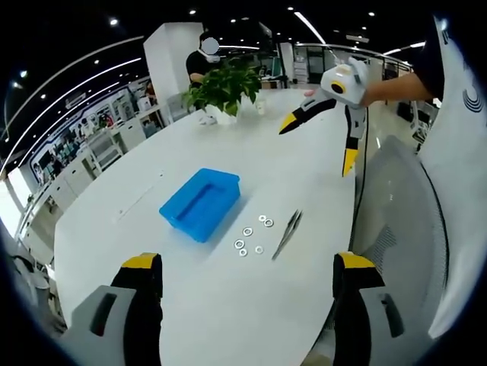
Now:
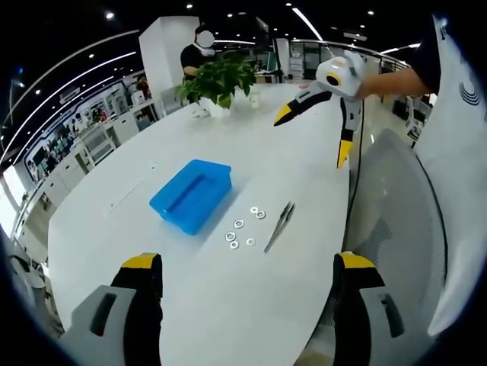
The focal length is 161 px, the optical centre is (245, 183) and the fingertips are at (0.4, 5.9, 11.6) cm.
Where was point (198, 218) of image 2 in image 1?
[208, 226]
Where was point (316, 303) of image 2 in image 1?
[320, 307]
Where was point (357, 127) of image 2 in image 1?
[362, 135]
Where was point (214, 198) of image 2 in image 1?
[223, 206]
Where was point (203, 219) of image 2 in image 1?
[212, 227]
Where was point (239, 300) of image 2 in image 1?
[247, 305]
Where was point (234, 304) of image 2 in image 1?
[242, 309]
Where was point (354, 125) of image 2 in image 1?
[359, 133]
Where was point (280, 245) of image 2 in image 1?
[288, 252]
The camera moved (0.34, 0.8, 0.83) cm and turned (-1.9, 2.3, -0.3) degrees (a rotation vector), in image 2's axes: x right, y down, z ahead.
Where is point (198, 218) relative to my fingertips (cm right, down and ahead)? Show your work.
Same point in image 1: (208, 226)
Lens distortion: small
Without the rotation = (208, 226) rotated by (1.9, -2.3, 0.3) degrees = (201, 221)
Disparity in x = 201 - 198 = 3 px, too small to triangulate
Depth ≈ 29.4 cm
Right of the camera ≈ -9.0 cm
Down from the camera ≈ 6.7 cm
From the fingertips = (right, down, depth) - fingertips = (-9.0, 6.7, 29.4) - (0.4, 5.9, 11.6) = (-9.4, 0.8, 17.8) cm
Between the fingers? no
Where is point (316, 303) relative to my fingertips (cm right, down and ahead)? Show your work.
Same point in image 1: (320, 307)
Lens distortion: too large to triangulate
Depth ≈ 17.4 cm
Right of the camera ≈ 10.7 cm
Down from the camera ≈ 18.1 cm
From the fingertips = (right, down, depth) - fingertips = (10.7, 18.1, 17.4) - (0.4, 5.9, 11.6) = (10.3, 12.2, 5.8) cm
Between the fingers? no
